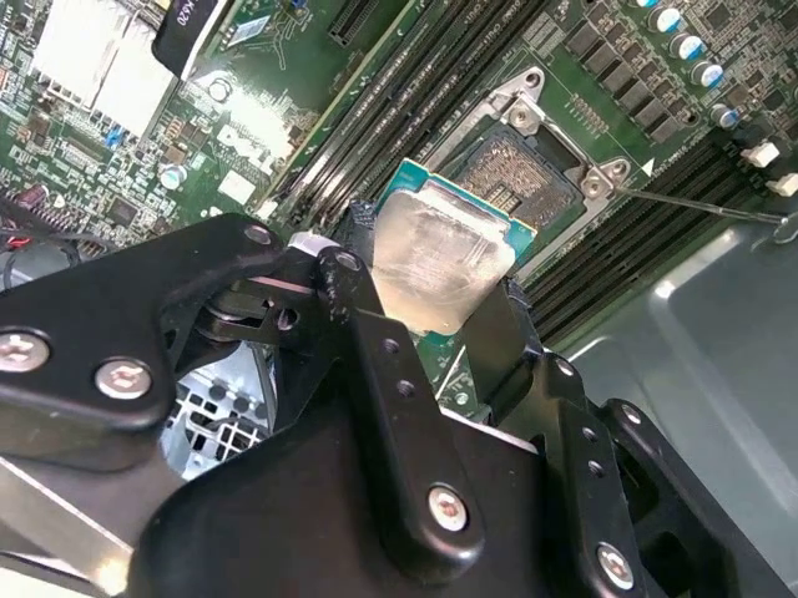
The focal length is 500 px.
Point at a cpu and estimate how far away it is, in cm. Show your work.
Position in the image: (444, 254)
Opposite edges: (373, 222), (490, 290)
Size in the image = √((490 − 373)² + (290 − 222)²) = 135 px
Physical size ≈ 4.1 cm
Distance from the camera = focal length × physical size ÷ size in the image = 500 × 4.1 ÷ 135 = 15.2 cm
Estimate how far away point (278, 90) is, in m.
0.20
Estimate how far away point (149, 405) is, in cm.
6.0
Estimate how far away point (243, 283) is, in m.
0.10
